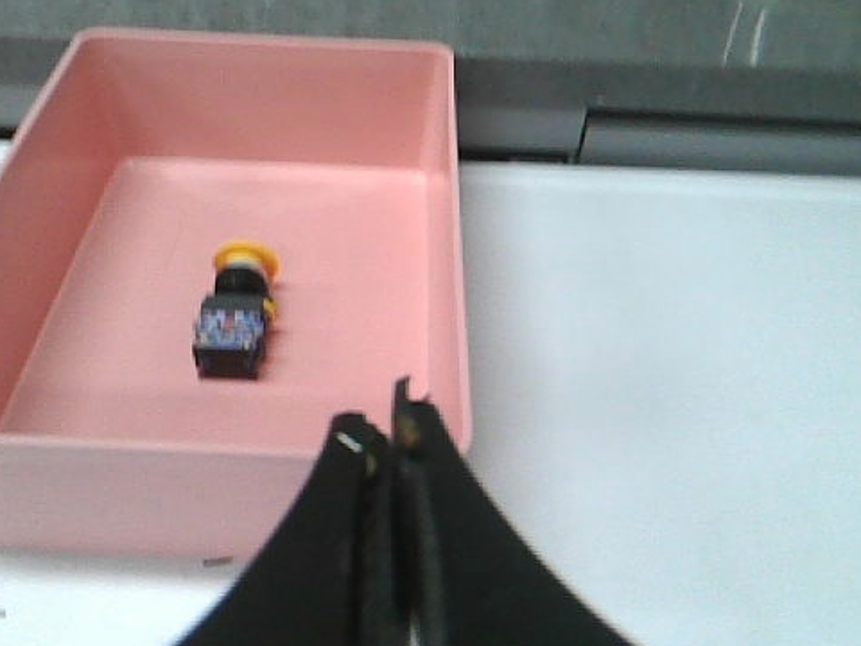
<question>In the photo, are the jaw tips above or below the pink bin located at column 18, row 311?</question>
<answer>Below</answer>
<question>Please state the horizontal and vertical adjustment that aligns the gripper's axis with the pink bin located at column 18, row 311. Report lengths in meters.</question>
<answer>Left by 0.193 m, down by 0.132 m</answer>
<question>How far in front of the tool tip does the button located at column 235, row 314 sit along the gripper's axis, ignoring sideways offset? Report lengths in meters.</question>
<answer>0.330 m</answer>
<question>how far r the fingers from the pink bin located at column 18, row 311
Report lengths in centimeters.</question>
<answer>40.3 cm</answer>
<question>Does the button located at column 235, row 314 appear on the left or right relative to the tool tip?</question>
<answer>Left</answer>
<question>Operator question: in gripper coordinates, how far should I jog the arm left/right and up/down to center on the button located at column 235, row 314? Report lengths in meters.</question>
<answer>Left by 0.078 m, down by 0.135 m</answer>
